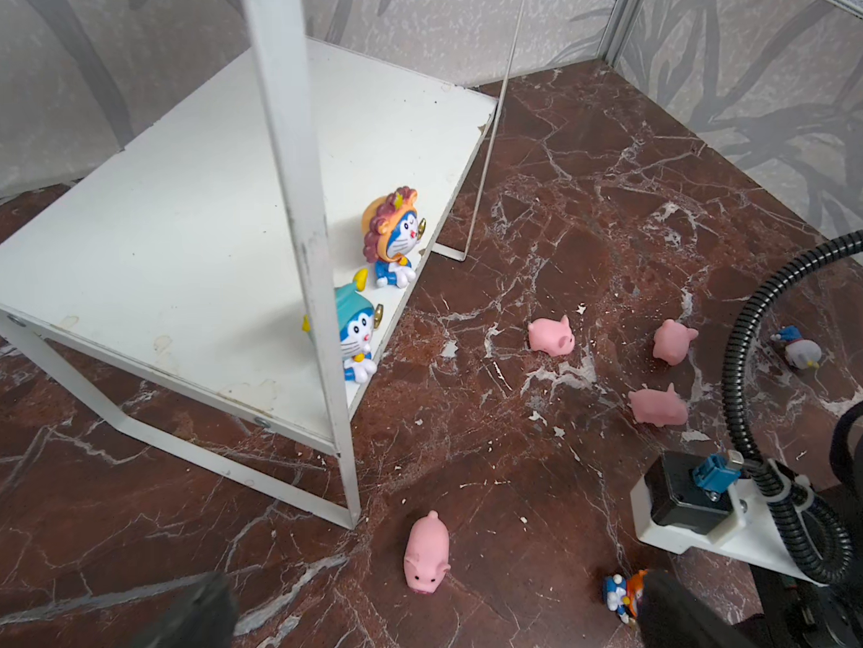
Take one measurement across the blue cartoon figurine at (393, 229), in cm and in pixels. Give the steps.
Actual size ≈ 4.8 cm
Opposite edges: (393, 191), (393, 285)
Apparent size = 285 - 191 = 94 px
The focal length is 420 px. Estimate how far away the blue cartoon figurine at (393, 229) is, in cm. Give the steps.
Distance = focal length · actual size / apparent size = 420 · 4.8 / 94 = 21.4 cm
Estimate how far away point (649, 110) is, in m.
0.687
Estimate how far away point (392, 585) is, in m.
0.303
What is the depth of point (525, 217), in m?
0.518
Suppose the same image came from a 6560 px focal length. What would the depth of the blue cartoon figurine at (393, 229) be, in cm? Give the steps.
Distance = focal length · actual size / apparent size = 6560 · 4.8 / 94 = 335.0 cm
